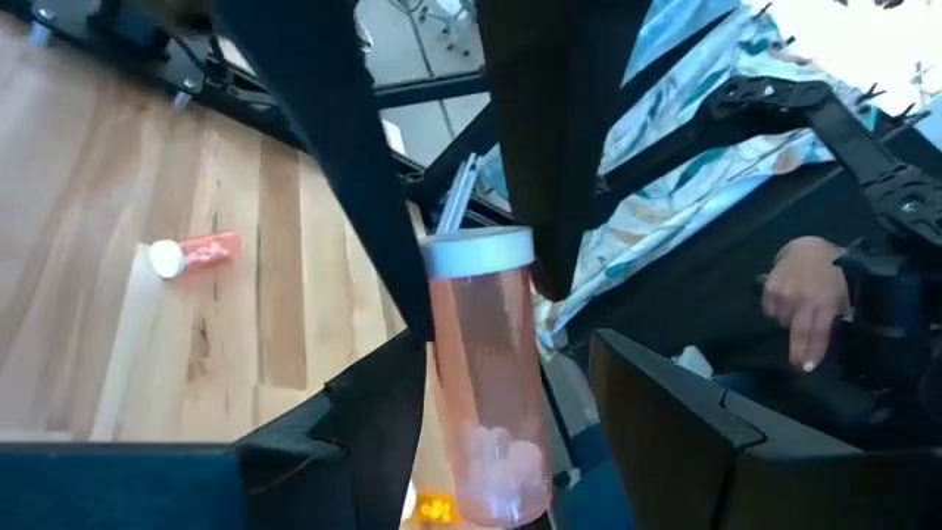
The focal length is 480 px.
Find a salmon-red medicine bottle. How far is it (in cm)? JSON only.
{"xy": [483, 376], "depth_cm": 10.2}
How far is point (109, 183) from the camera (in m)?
0.363
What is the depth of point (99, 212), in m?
0.344
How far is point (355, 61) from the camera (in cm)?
7.1
